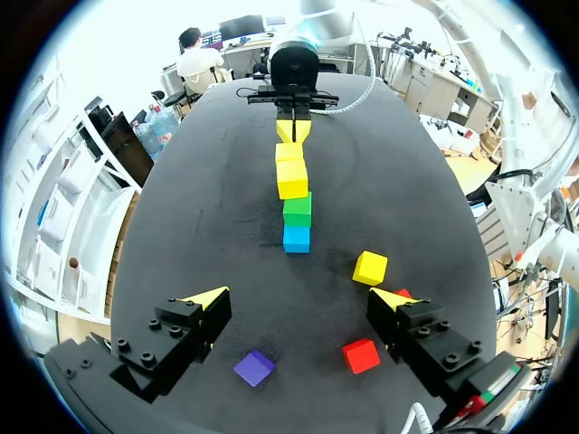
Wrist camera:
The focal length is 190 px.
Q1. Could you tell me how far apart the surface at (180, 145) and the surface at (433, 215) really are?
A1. 0.555 metres.

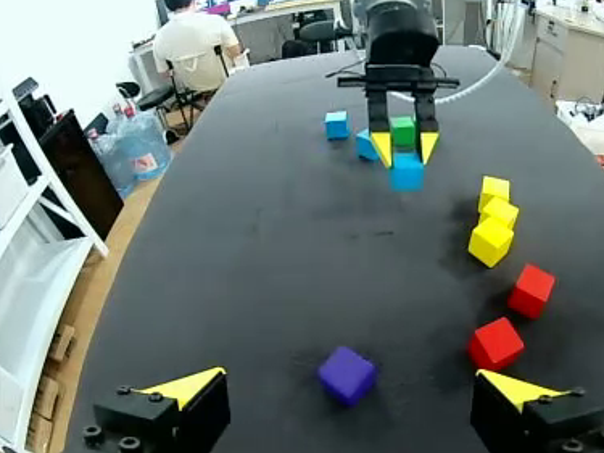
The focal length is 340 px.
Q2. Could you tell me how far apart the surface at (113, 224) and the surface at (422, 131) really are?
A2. 1.972 metres.

